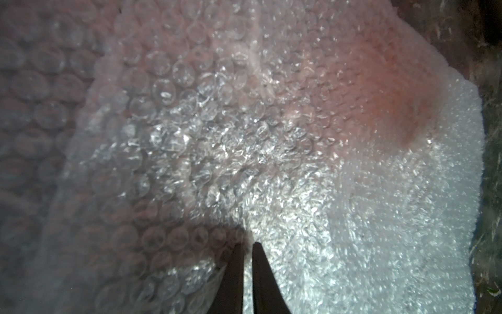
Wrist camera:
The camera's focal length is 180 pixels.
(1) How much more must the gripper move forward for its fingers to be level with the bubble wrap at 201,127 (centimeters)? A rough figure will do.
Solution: 2 centimeters.
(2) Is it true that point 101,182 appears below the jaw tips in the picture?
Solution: No.
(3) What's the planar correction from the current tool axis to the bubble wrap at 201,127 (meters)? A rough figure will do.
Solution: Left: 0.02 meters / up: 0.06 meters.
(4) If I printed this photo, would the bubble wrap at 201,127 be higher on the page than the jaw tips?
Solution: Yes.
